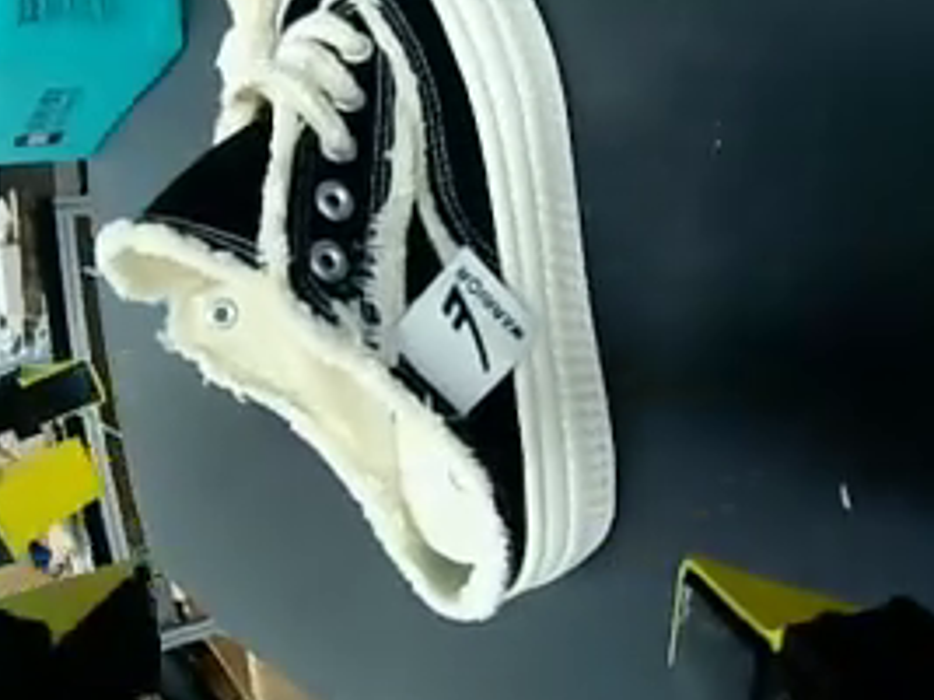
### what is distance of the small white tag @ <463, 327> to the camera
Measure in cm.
20.9 centimeters

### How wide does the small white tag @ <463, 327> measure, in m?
0.037 meters

